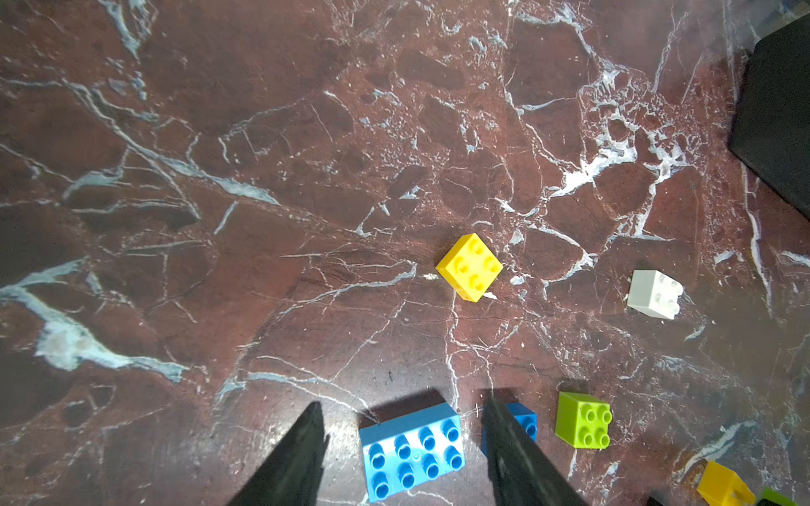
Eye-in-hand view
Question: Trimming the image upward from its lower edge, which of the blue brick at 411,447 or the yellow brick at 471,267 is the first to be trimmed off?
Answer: The blue brick

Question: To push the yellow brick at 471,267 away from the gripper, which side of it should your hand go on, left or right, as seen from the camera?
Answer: Left

